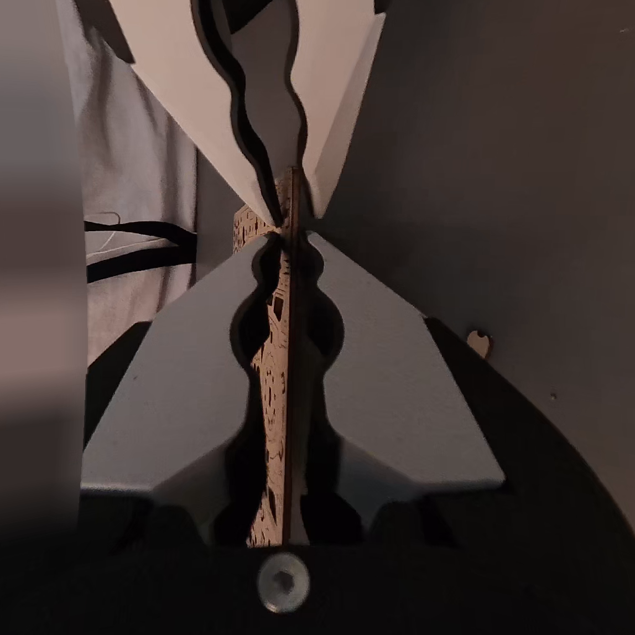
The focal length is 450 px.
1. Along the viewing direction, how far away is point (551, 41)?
13.9 centimetres
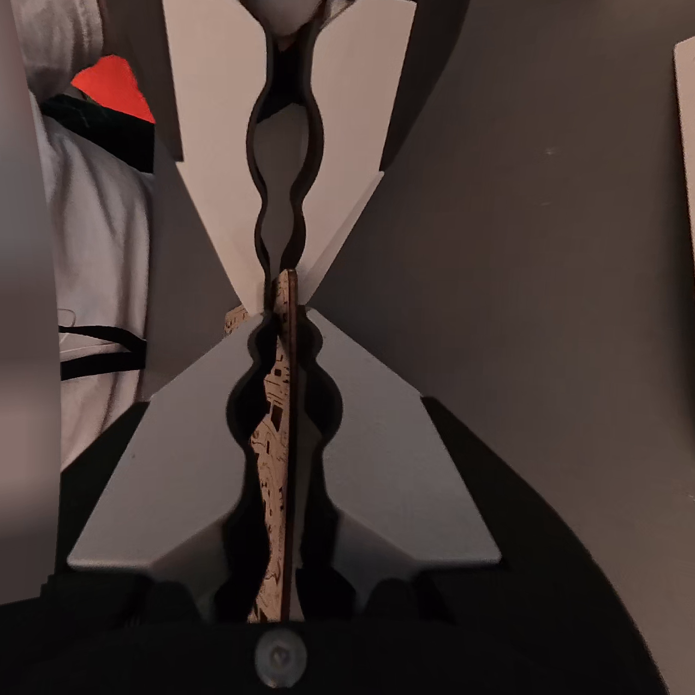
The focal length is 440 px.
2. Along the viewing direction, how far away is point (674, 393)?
16.4 centimetres
